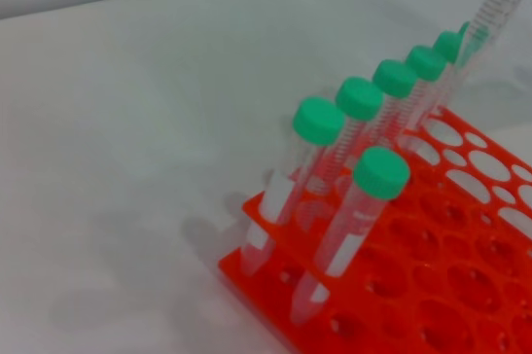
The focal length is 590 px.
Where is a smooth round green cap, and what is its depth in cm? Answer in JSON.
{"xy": [317, 121], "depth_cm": 23.9}
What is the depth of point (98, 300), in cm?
27.6
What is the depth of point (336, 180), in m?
0.31
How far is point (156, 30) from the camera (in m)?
0.47
